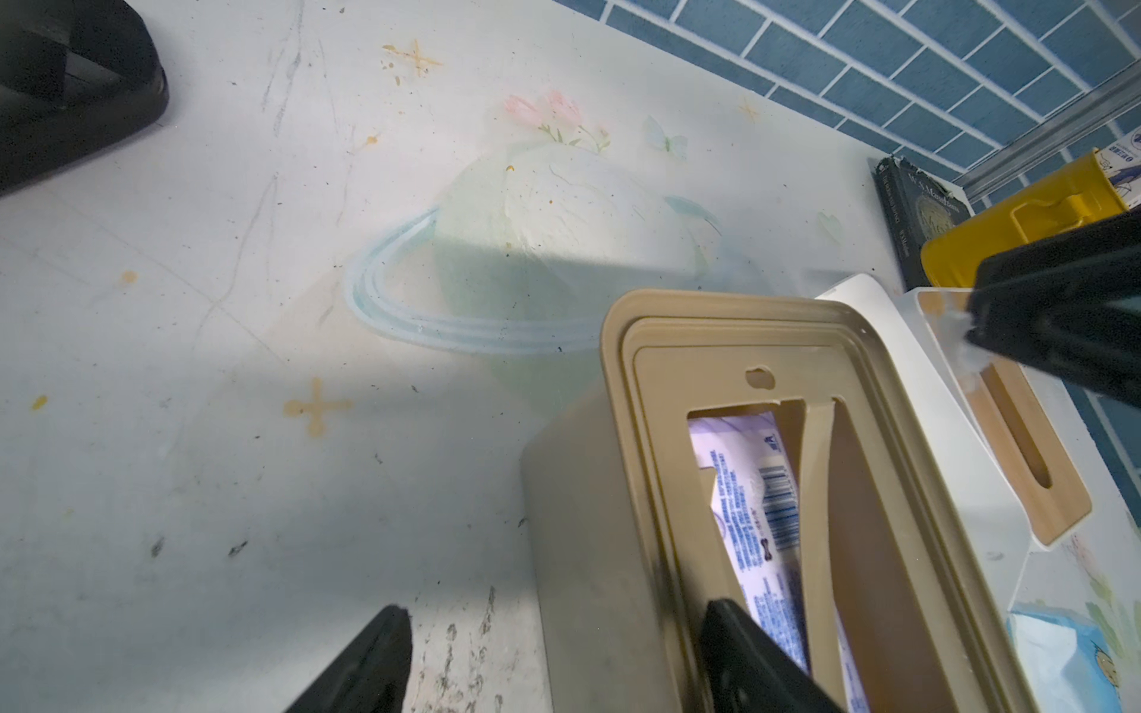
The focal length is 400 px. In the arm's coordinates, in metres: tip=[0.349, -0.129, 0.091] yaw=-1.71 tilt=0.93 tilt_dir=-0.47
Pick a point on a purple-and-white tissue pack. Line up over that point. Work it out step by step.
Purple-and-white tissue pack: pixel (760, 512)
Where the gripper would land: (476, 587)
Gap right in the picture ≈ 0.067 m
Gap up in the picture ≈ 0.022 m
Picture right, in the arm's axes = (cos(yaw), sin(yaw)) = (cos(-1.71), sin(-1.71)) = (-0.139, -0.990)
Picture up, in the arm's axes = (-sin(yaw), cos(yaw)) = (0.990, -0.139)
Move = gap right · picture right + gap up · picture up = 0.067 · (-0.139, -0.990) + 0.022 · (0.990, -0.139) = (0.012, -0.069) m
Goal = tip + move = (0.349, -0.129) + (0.012, -0.069) = (0.361, -0.198) m
Distance to move = √(0.012² + (-0.069)²) = 0.070 m
Already lined up (within 0.02 m)? 0.070 ≥ 0.02, so no
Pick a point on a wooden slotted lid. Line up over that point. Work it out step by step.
Wooden slotted lid: pixel (1018, 450)
Where the gripper would land: (476, 587)
Gap right in the picture ≈ 0.351 m
Gap up in the picture ≈ 0.074 m
Picture right, in the arm's axes = (cos(yaw), sin(yaw)) = (cos(-1.71), sin(-1.71)) = (-0.139, -0.990)
Picture up, in the arm's axes = (-sin(yaw), cos(yaw)) = (0.990, -0.139)
Move = gap right · picture right + gap up · picture up = 0.351 · (-0.139, -0.990) + 0.074 · (0.990, -0.139) = (0.024, -0.358) m
Goal = tip + move = (0.349, -0.129) + (0.024, -0.358) = (0.373, -0.487) m
Distance to move = √(0.024² + (-0.358)²) = 0.359 m
Already lined up (within 0.02 m)? 0.359 ≥ 0.02, so no
